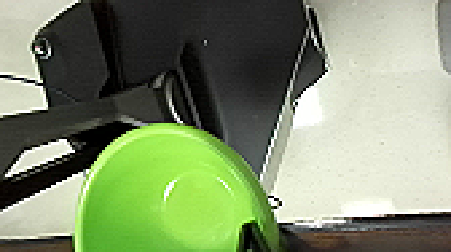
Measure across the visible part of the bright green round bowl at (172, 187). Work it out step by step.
Real span ~ 11.3 cm
Opposite edges: (81, 187), (261, 187)
Apparent span = 261 - 81 = 180 px
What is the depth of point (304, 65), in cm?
40.6
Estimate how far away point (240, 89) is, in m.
0.429
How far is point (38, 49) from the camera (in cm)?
59.3
